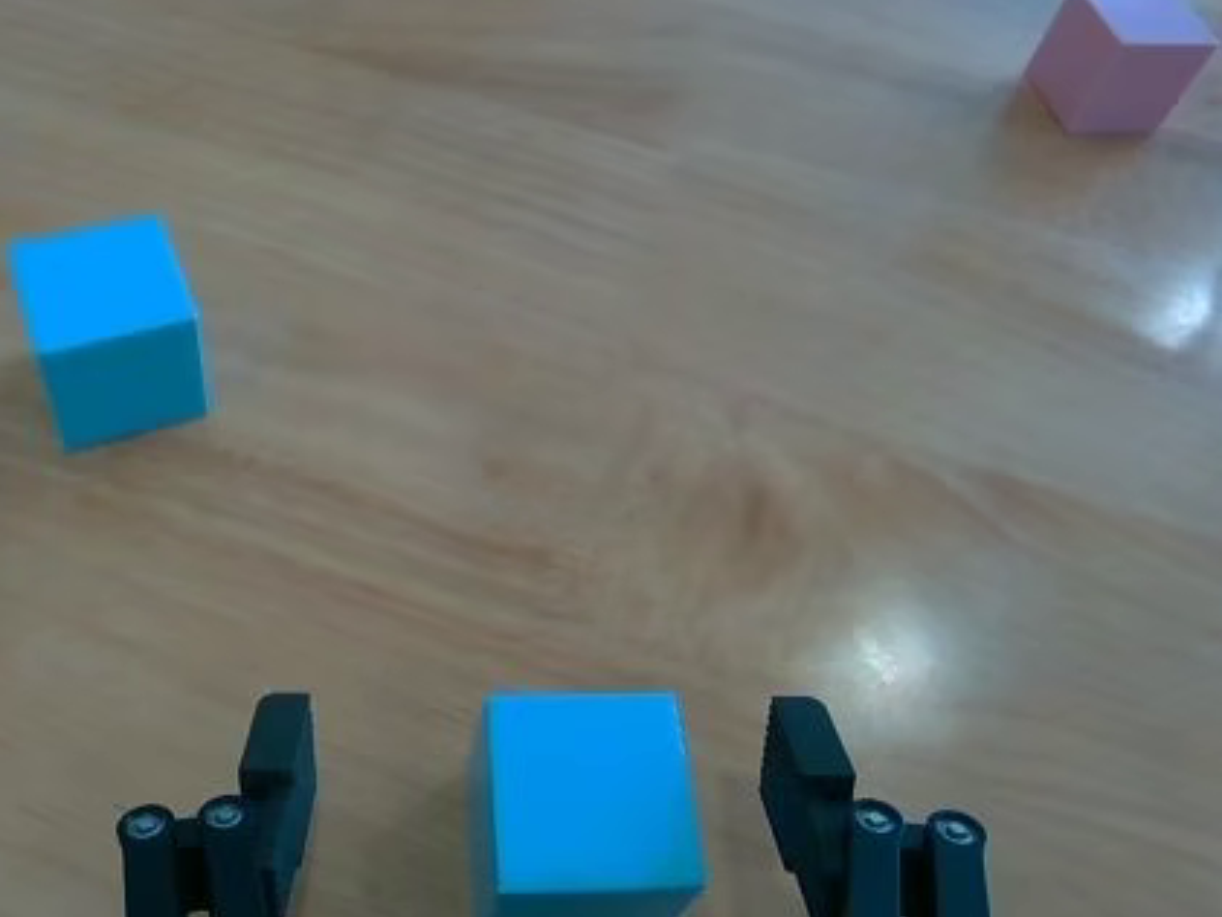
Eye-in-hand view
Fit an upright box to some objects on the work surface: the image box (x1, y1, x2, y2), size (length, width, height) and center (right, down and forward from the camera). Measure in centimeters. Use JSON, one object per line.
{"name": "blue cube", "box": [9, 215, 209, 450], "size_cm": [3.2, 3.0, 3.0], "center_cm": [-9.8, -2.3, 21.7]}

